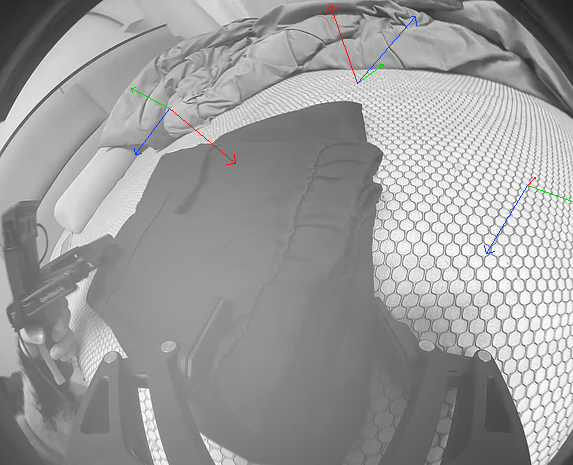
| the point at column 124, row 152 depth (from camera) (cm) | 62.0 |
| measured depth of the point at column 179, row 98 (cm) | 49.7 |
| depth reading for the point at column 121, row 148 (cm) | 61.2 |
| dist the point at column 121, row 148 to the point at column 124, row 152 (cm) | 3.1 |
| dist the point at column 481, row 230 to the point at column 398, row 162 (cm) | 9.8 |
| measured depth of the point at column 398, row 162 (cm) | 17.9 |
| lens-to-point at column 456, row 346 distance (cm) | 9.3 |
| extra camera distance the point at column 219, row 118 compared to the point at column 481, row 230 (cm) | 34.9 |
